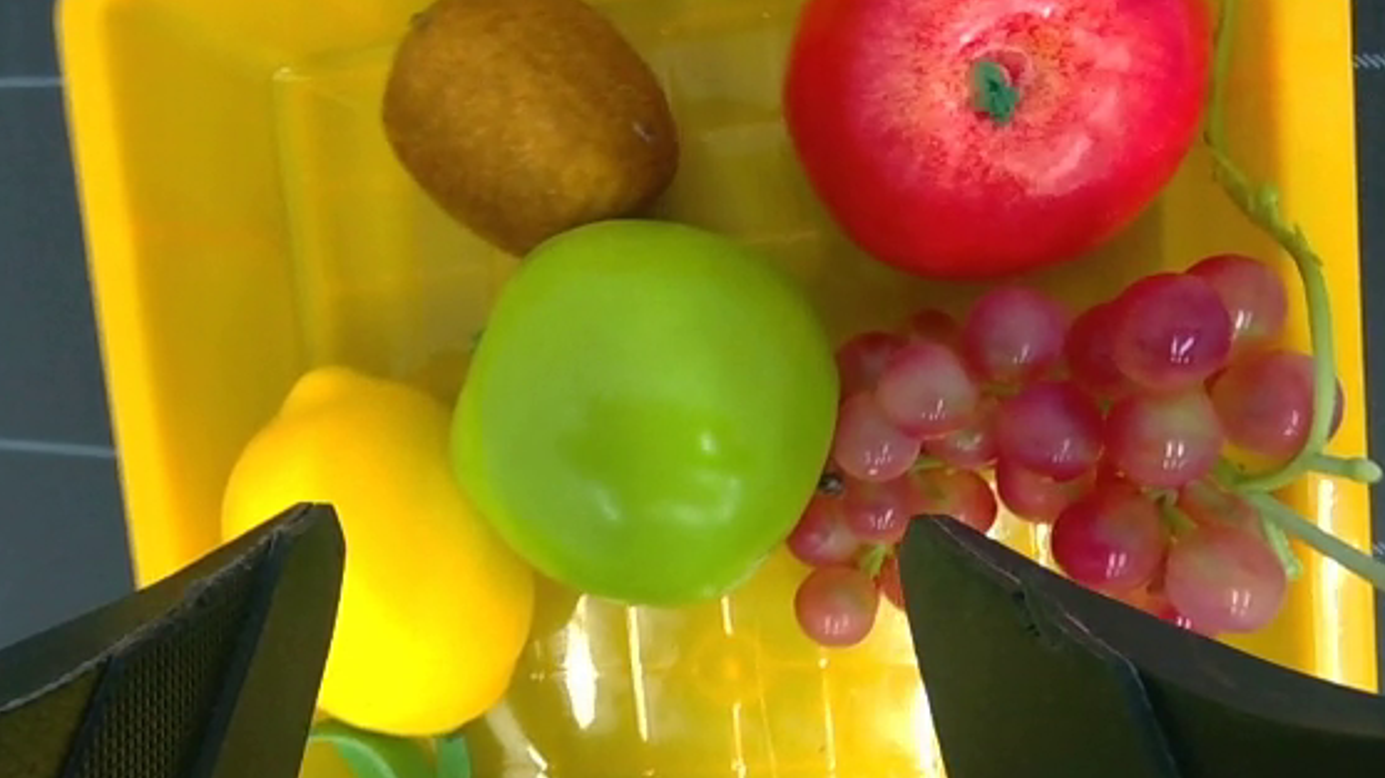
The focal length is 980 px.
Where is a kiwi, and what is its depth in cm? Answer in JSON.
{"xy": [528, 120], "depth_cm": 20.1}
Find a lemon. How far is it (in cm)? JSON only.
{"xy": [433, 612], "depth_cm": 21.5}
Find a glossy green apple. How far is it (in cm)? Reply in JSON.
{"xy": [645, 418], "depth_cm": 17.7}
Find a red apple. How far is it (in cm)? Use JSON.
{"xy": [998, 75], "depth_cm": 15.9}
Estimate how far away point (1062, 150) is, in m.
0.161
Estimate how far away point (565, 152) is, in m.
0.202
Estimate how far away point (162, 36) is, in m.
0.219
